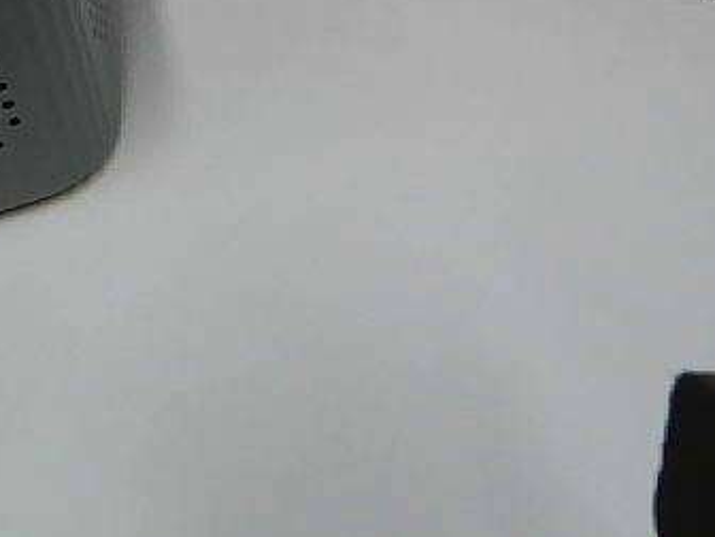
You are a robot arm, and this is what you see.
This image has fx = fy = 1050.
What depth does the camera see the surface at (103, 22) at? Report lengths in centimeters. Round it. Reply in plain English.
The surface at (103, 22) lies at roughly 49 cm from the camera.
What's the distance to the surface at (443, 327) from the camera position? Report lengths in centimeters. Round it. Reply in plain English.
The range from the camera to the surface at (443, 327) is 43 cm.
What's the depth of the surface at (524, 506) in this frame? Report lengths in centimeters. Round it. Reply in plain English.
The distance between the lens and the surface at (524, 506) is 38 cm.
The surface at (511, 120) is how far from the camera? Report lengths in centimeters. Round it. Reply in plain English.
Looking through the camera, the surface at (511, 120) is about 49 cm away.
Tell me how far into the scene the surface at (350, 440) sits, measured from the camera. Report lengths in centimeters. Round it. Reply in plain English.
Along the camera's viewing axis, the surface at (350, 440) is 40 cm out.
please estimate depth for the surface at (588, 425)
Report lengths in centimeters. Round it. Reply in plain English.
The surface at (588, 425) is at a depth of 40 cm.
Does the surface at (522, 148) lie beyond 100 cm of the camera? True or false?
False
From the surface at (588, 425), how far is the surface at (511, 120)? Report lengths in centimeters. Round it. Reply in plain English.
Between the surface at (588, 425) and the surface at (511, 120), the distance is 16 cm.
